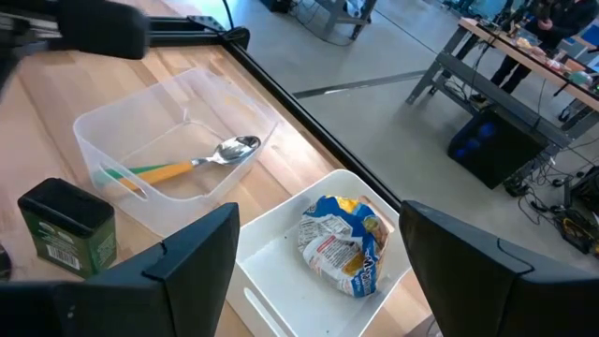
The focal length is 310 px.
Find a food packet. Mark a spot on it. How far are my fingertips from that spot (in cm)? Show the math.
Where the fingertips would meet: pixel (327, 219), depth ≈ 10.9 cm
Food packet: pixel (343, 232), depth ≈ 30.7 cm
Forward = object depth − fingertip depth = 30.7 − 10.9 = 19.8 cm
Right of the fingertips ≈ 3.6 cm
Down from the fingertips ≈ 4.7 cm
Straight-line distance = √(forward² + right² + down²) = √(19.8² + 3.6² + 4.7²) = 20.7 cm
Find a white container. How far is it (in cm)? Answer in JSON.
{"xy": [165, 126], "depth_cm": 42.0}
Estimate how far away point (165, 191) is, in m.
0.361
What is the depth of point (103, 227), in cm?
23.2
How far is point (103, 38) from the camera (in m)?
0.162
